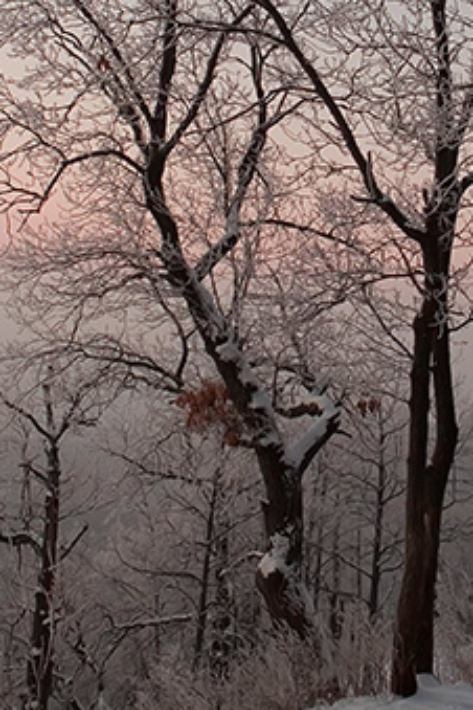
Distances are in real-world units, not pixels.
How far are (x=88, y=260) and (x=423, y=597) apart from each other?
181 inches

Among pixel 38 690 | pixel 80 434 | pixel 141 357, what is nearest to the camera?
pixel 141 357

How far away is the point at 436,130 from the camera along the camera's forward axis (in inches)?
232

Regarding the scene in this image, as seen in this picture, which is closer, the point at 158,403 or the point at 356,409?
the point at 356,409

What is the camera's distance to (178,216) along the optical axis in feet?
36.5

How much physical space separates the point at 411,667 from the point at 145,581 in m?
19.1

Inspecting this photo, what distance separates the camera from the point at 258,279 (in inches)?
431

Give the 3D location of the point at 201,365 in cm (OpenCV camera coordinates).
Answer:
(-38, 9, 1255)

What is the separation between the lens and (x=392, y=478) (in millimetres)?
23427

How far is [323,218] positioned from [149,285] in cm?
218

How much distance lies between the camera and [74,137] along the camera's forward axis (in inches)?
398

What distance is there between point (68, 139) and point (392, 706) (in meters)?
5.67

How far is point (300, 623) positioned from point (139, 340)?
3578 mm

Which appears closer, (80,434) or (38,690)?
(38,690)

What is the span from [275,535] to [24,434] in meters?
10.5

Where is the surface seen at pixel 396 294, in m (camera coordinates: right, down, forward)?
(1.37, -0.52, 9.11)

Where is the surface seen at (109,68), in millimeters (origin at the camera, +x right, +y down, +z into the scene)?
(-1162, -2596, 9556)

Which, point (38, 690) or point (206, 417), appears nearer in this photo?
point (206, 417)

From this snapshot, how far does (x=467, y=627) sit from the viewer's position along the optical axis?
11.3 metres

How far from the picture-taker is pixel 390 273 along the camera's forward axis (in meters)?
8.69

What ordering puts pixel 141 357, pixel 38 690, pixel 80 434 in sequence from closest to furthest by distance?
pixel 141 357 → pixel 38 690 → pixel 80 434

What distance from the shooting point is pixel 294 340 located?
10227mm

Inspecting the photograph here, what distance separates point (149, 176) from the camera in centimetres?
1020
